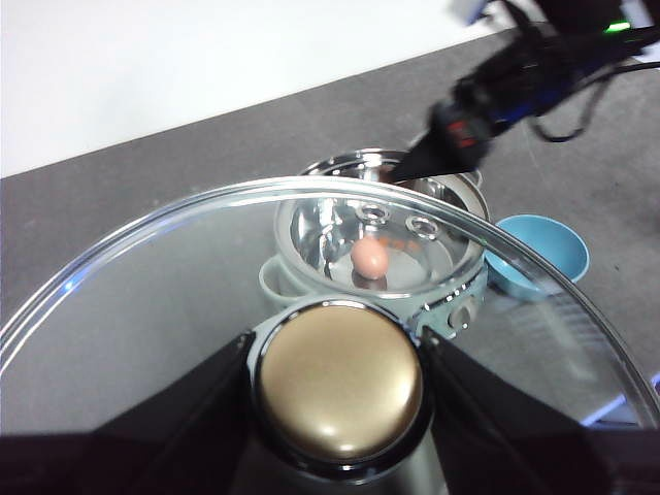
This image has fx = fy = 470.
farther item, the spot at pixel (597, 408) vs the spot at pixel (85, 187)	the spot at pixel (85, 187)
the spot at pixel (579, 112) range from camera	34.2in
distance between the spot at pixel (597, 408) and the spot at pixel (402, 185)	14.7in
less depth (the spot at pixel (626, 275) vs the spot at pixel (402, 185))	the spot at pixel (402, 185)
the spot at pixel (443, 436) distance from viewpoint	4.1in
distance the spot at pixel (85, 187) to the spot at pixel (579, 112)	34.8in
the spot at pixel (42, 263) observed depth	26.7in
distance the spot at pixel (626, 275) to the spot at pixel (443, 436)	24.4in
